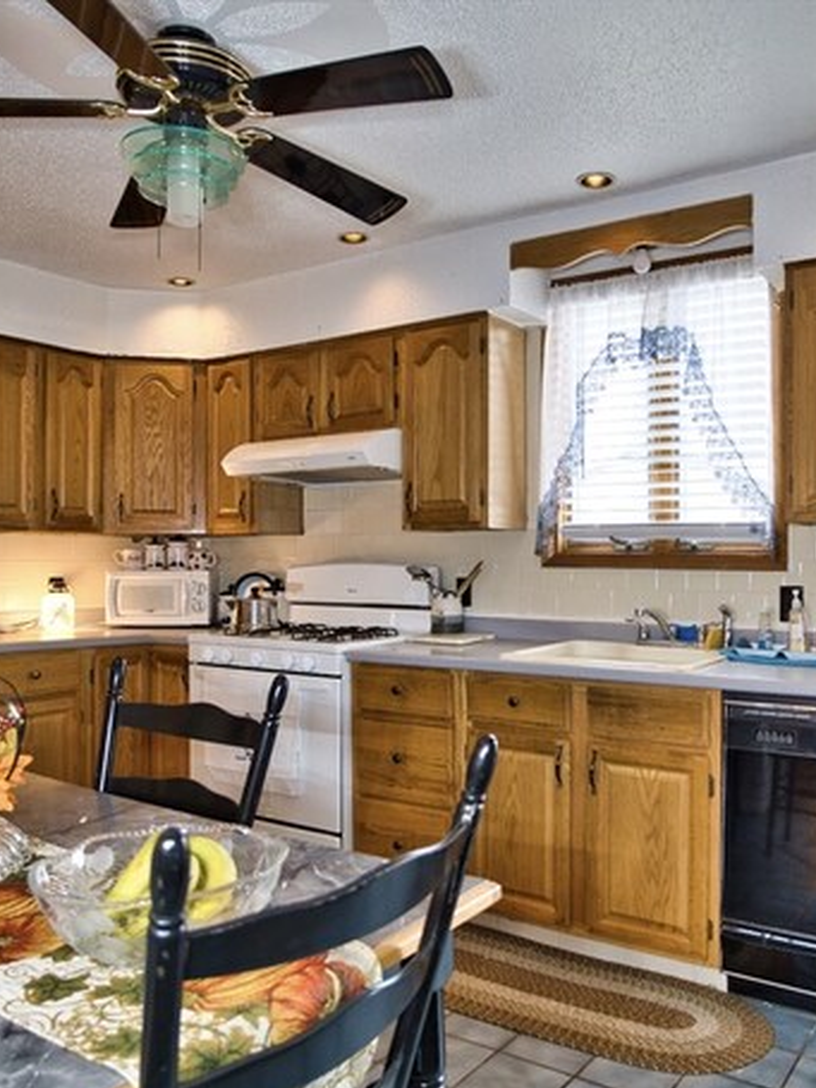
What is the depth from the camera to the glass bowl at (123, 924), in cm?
100.8
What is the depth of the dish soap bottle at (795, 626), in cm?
297.3
